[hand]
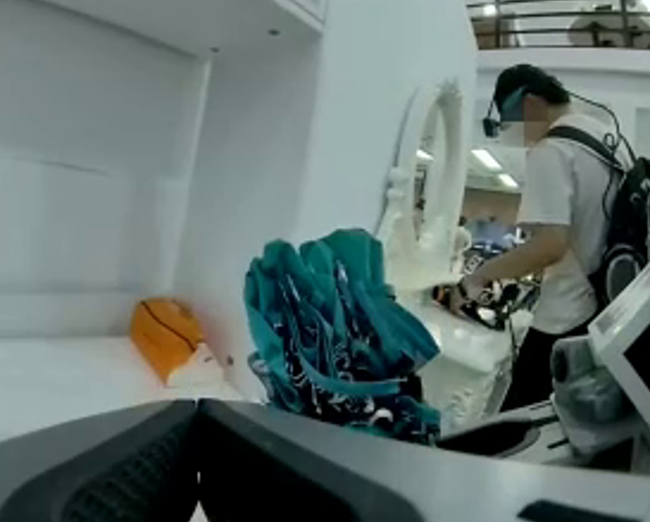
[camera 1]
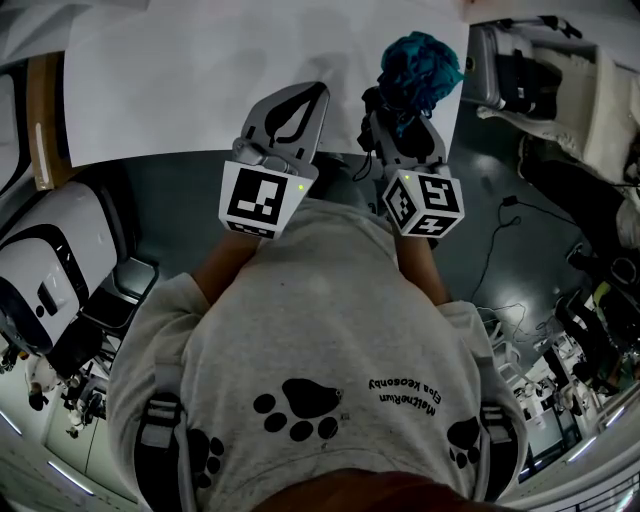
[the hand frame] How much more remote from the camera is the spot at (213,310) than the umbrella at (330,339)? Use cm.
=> 38.5
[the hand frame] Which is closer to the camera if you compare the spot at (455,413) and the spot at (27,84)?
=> spot at (27,84)
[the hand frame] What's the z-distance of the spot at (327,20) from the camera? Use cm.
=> 42.6
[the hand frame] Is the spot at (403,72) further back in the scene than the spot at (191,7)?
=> Yes.
